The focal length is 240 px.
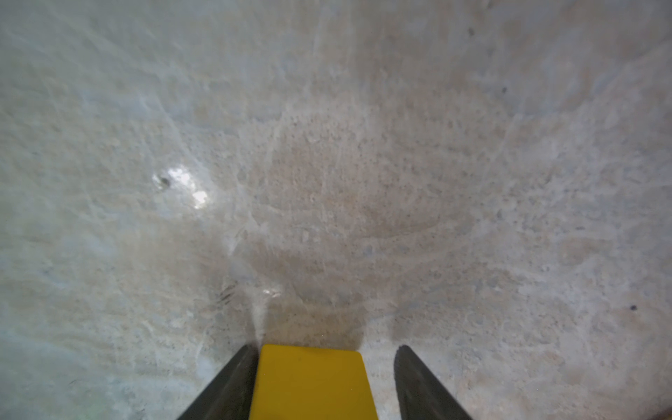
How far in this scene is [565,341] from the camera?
0.110m

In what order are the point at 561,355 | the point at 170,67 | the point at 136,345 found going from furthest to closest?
the point at 561,355, the point at 136,345, the point at 170,67

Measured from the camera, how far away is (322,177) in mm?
73

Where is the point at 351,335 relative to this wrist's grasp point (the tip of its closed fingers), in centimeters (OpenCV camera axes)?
(1.0, -0.6, 0.0)

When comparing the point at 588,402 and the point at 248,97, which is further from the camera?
the point at 588,402

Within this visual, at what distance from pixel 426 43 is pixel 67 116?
97 mm

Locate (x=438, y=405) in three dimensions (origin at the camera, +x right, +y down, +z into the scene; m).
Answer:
(0.030, 0.046, 0.063)

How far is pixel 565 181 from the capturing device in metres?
0.081

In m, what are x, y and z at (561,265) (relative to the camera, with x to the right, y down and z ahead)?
(0.094, 0.017, 0.094)

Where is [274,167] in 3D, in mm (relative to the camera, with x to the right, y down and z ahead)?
(-16, -15, 71)

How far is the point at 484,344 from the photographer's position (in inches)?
4.13

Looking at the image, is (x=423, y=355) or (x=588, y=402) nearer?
(x=423, y=355)

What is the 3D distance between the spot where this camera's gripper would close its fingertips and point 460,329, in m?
0.058

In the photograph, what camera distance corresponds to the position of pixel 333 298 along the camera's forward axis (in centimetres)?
8.8

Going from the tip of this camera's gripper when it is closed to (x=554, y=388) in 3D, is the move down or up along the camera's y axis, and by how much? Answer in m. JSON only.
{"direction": "down", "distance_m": 0.032}

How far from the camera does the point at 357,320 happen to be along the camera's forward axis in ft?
0.305

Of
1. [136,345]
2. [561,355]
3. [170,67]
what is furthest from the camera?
[561,355]

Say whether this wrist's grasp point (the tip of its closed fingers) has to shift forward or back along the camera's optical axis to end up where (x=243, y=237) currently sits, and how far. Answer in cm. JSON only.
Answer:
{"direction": "back", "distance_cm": 1.8}

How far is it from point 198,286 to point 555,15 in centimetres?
13.0

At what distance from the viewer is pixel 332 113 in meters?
0.067

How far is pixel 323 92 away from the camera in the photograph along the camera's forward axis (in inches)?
2.57

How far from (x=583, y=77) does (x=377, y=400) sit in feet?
0.448

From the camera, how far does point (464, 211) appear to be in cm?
8.2

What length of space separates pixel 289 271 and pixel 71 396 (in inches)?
4.03

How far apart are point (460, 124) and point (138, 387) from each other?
15.0cm

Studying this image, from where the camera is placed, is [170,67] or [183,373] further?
[183,373]

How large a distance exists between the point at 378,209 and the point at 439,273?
0.117 feet
